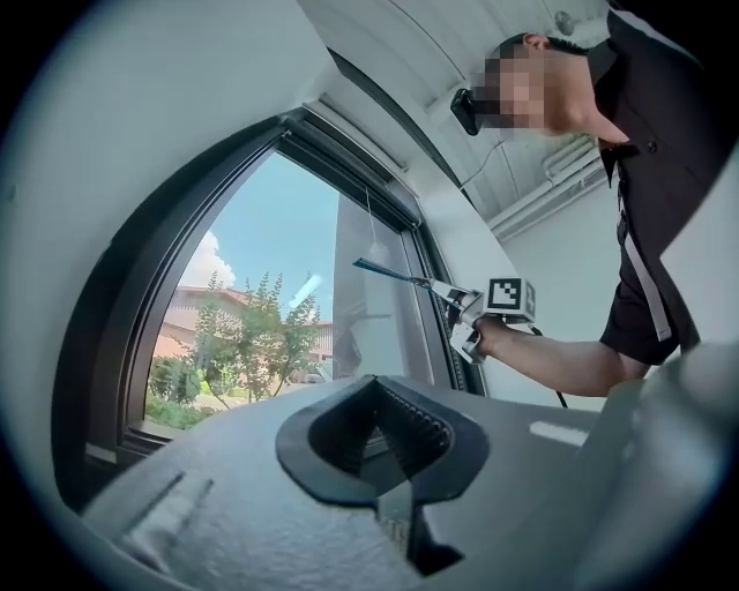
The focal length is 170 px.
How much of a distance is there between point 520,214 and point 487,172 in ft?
1.95

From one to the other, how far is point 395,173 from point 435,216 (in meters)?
0.30

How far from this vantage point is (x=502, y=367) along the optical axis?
42.7cm

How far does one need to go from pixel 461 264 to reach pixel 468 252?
5.9 centimetres

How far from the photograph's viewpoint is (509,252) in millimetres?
1832

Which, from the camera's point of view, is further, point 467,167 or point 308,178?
point 467,167

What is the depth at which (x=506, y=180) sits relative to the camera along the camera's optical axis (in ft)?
4.96

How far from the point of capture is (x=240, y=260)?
0.29 m

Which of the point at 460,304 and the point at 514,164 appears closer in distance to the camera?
the point at 460,304

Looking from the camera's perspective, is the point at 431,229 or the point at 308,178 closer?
the point at 308,178

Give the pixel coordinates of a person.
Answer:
(647, 174)

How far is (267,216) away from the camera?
1.232ft

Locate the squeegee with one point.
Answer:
(398, 274)

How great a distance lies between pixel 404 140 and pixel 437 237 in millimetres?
860

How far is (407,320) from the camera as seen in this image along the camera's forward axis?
0.64 m

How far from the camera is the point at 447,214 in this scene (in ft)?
2.48

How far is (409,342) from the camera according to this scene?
61.7 cm

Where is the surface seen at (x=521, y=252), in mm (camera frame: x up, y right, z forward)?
(486, 1810, 1727)

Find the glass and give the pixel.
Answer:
[278,324]

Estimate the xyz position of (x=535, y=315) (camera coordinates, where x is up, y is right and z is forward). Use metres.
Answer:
(-0.039, 0.266, 0.224)
